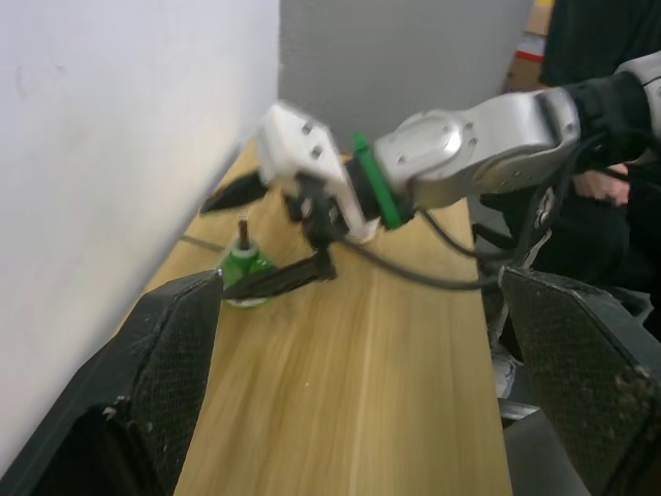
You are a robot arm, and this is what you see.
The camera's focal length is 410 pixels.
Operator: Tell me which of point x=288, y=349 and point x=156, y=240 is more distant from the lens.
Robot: Probably point x=156, y=240.
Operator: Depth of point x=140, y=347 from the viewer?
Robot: Looks like 65 mm.
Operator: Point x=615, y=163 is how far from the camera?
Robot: Close to 277 mm.
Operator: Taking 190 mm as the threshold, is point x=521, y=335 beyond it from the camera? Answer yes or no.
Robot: No.
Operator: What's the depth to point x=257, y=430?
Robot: Maybe 262 mm.
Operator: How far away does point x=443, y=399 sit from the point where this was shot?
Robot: It's roughly 291 mm from the lens.
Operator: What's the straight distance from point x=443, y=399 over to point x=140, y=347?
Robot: ~269 mm
